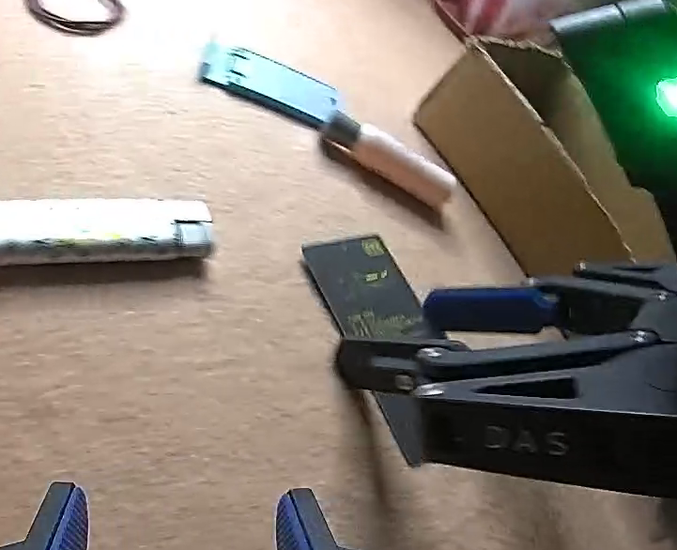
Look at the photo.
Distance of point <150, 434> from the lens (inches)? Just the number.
6.1

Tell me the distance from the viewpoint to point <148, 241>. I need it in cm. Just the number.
17.8

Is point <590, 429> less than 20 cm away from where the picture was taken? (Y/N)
Y.

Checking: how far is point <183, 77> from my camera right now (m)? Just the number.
0.251

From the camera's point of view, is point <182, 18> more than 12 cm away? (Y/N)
Y.

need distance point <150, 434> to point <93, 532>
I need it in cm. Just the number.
3.4

